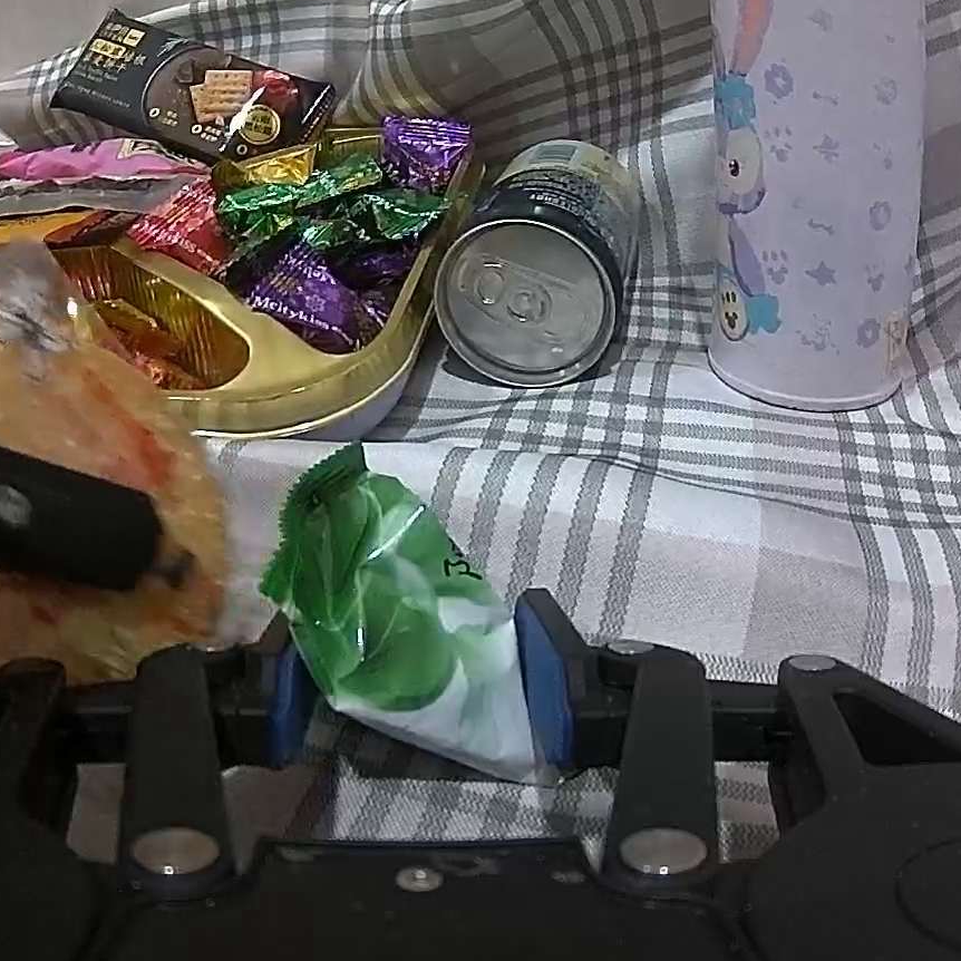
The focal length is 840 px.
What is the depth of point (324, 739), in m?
0.142
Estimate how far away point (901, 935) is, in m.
0.042
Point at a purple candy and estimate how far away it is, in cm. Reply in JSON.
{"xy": [424, 149], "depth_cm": 31.4}
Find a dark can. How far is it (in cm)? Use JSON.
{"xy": [528, 294], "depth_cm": 24.3}
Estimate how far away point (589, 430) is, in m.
0.228
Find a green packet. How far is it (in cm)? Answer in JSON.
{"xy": [405, 637], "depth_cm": 12.6}
